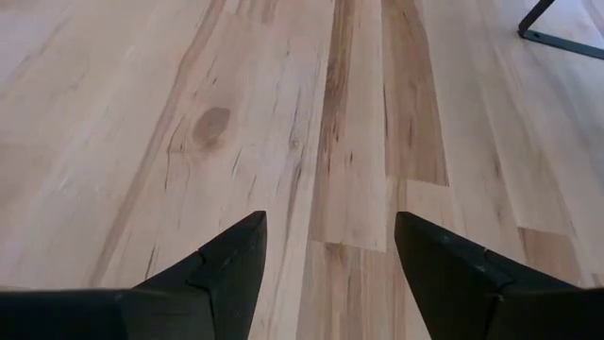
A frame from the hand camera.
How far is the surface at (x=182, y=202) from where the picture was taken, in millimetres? 158 millimetres.
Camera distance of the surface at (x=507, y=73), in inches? 10.8 inches.
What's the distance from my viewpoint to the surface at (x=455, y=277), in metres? 0.071 metres.
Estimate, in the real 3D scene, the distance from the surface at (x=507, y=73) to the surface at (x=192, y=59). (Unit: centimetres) 27.2 centimetres.
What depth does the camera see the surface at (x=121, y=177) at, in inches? 6.2 inches.
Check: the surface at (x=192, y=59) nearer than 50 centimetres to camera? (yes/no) Yes.
